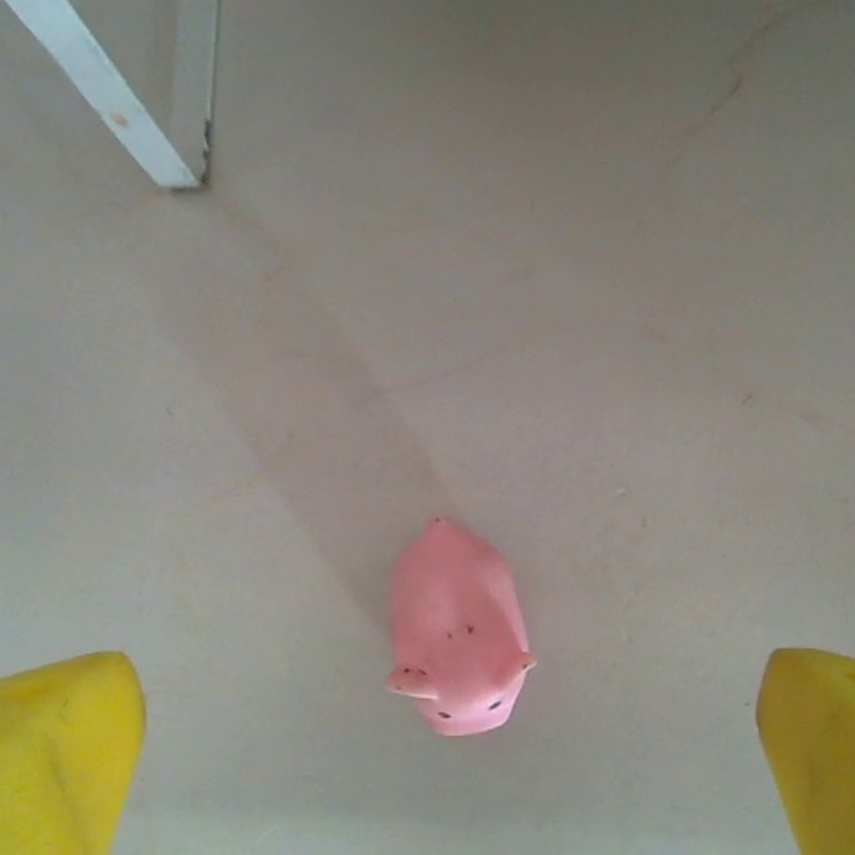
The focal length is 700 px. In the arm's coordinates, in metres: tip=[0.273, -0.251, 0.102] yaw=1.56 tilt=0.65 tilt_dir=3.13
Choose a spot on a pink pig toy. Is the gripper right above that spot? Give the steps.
Pink pig toy: pixel (462, 658)
Where the gripper would land: (449, 641)
Error right in the image: about 0.003 m
Error up in the image: about -0.004 m
Image right, in the arm's axes = (cos(yaw), sin(yaw)) = (cos(1.56), sin(1.56)) = (0.011, 1.000)
Image up, in the arm's axes = (-sin(yaw), cos(yaw)) = (-1.000, 0.011)
Move = error right * image right + error up * image up = 0.003 * (0.011, 1.000) + (-0.004) * (-1.000, 0.011) = (0.004, 0.003) m
New position = tip + move = (0.273, -0.251) + (0.004, 0.003) = (0.277, -0.248) m
Distance to move = sqrt(0.004^2 + 0.003^2) = 0.005 m
Lined up (within 0.02 m)? 0.005 < 0.02, so yes
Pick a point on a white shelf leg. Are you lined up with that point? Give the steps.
White shelf leg: pixel (177, 168)
Where the gripper would land: (449, 641)
Error right in the image: about -0.072 m
Error up in the image: about 0.122 m
Image right, in the arm's axes = (cos(yaw), sin(yaw)) = (cos(1.56), sin(1.56)) = (0.011, 1.000)
Image up, in the arm's axes = (-sin(yaw), cos(yaw)) = (-1.000, 0.011)
Move = error right * image right + error up * image up = -0.072 * (0.011, 1.000) + 0.122 * (-1.000, 0.011) = (-0.123, -0.071) m
New position = tip + move = (0.273, -0.251) + (-0.123, -0.071) = (0.150, -0.322) m
Distance to move = sqrt((-0.123)^2 + (-0.071)^2) = 0.142 m
Lined up (within 0.02 m)? 0.142 >= 0.02, so no
